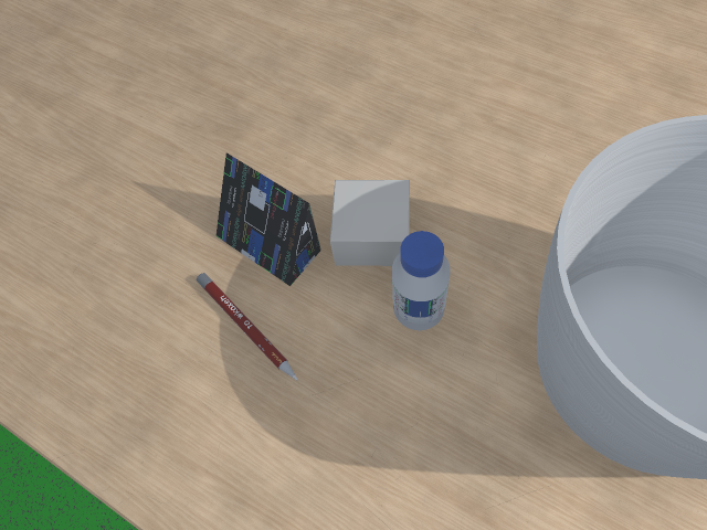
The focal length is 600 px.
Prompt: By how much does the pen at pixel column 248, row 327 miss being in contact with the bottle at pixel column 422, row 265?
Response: 0.094 m.

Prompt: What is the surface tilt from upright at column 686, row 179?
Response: 6 degrees.

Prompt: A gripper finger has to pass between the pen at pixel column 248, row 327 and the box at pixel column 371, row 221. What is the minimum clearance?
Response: 0.086 m.

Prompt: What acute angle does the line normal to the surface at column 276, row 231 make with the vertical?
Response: 60 degrees.

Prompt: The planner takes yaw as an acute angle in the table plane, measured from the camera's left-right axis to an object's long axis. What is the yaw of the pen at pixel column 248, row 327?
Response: 47 degrees.

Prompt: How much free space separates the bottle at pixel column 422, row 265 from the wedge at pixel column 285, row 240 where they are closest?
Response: 0.079 m.

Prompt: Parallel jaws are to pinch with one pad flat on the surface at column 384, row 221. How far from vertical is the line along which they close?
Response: 0 degrees.

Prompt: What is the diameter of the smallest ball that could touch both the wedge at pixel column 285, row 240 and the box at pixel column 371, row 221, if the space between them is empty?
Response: 0.013 m.

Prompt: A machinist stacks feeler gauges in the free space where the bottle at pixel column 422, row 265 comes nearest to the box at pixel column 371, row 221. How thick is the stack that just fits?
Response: 0.017 m.

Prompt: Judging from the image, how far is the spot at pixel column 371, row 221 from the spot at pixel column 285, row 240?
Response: 0.073 m.

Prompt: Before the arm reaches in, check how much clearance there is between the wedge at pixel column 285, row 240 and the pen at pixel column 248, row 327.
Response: 0.035 m.

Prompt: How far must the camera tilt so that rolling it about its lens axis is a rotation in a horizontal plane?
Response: 28 degrees.

